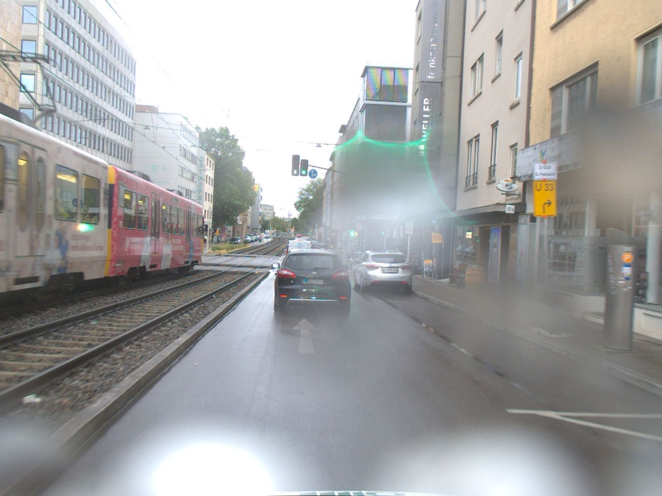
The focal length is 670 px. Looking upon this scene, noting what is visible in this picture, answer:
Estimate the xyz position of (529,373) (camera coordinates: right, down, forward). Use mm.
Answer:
(2649, 1594, 8982)

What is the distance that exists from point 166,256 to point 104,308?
9.88 metres

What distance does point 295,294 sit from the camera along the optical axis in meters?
14.7

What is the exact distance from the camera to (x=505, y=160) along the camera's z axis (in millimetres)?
21976

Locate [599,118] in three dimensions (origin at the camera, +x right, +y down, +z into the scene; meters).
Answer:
(5.85, -2.71, 14.69)

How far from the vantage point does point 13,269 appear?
11835 millimetres

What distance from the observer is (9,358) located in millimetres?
8879

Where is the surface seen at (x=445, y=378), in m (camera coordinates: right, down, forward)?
(1.42, 1.55, 8.30)

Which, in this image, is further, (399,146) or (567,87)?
(399,146)

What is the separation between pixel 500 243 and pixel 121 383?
1654 cm

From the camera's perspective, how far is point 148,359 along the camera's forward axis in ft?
27.2

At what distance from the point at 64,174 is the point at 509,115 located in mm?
13793

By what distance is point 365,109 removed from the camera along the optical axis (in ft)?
203

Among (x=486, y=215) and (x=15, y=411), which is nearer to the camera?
(x=15, y=411)

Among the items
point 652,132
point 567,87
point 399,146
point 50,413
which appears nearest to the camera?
point 50,413

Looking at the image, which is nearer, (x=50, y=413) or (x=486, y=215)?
(x=50, y=413)

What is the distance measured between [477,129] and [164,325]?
57.3 ft

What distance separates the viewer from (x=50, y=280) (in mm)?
13705

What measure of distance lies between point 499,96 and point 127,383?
63.4 feet

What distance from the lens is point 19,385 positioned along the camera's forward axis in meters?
7.38

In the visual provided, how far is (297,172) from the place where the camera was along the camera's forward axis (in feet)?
143

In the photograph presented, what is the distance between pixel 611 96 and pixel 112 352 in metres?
11.1

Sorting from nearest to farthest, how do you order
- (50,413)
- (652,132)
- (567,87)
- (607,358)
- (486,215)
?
(50,413) → (607,358) → (652,132) → (567,87) → (486,215)
